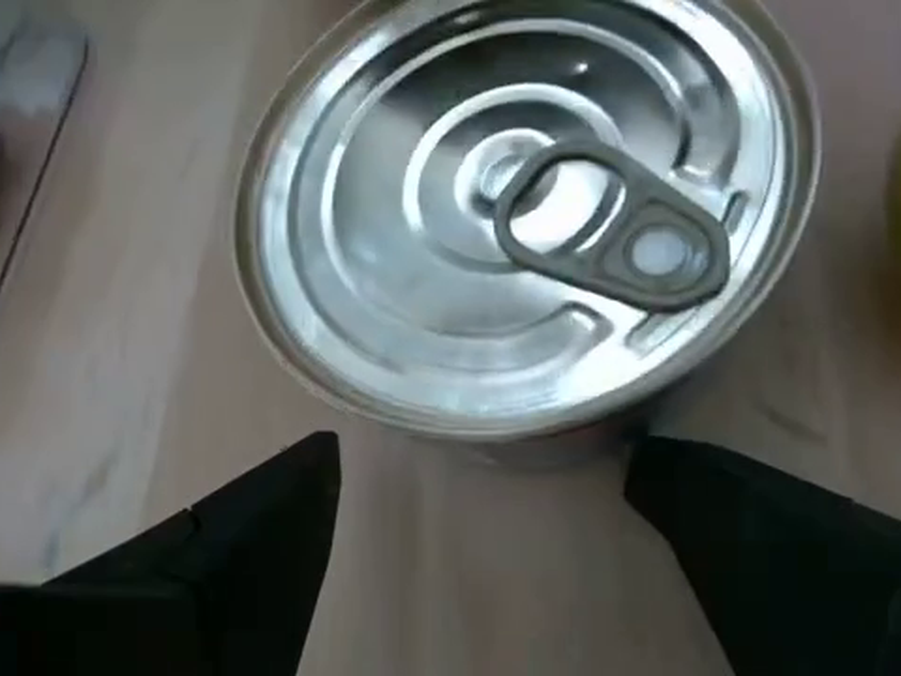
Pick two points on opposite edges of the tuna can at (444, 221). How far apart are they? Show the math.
Physical span ~ 8.9 cm
Edges: (235, 221), (804, 221)
Apparent span = 804 - 235 = 569 px
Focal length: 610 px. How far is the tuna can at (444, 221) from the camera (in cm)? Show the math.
Distance = focal length * physical span / apparent span = 610 * 8.9 / 569 = 9.5 cm
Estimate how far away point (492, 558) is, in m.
0.11
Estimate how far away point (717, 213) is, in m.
0.09
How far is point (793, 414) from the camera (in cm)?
10.2
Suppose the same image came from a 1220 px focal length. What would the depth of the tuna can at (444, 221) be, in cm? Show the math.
Distance = focal length * physical span / apparent span = 1220 * 8.9 / 569 = 19.1 cm
